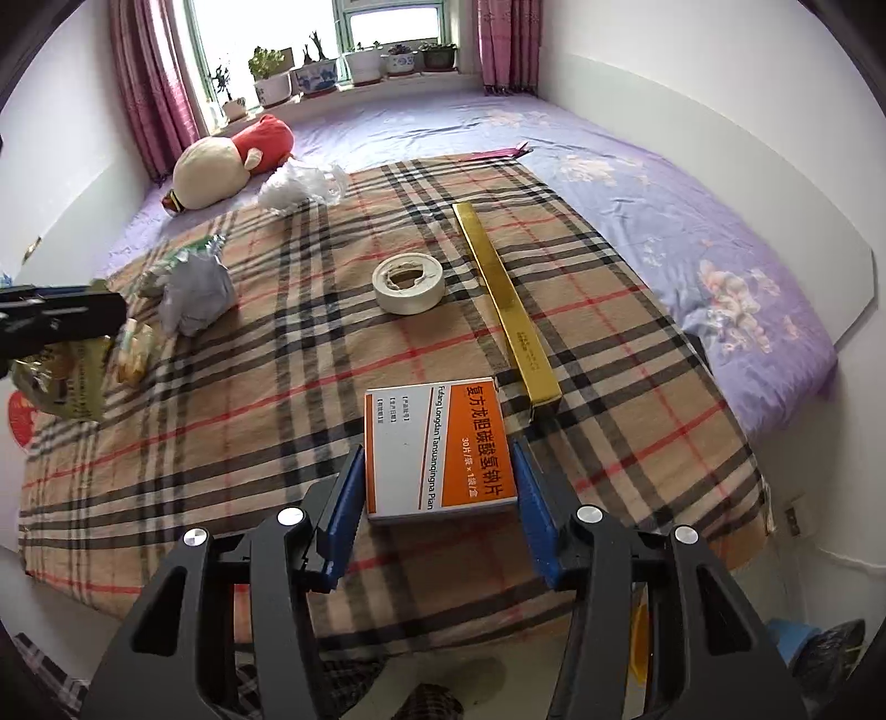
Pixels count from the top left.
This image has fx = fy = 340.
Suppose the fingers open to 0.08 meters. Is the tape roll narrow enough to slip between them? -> Yep.
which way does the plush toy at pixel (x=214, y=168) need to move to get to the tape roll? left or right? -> Right.
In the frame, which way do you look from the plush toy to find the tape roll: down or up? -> Down.
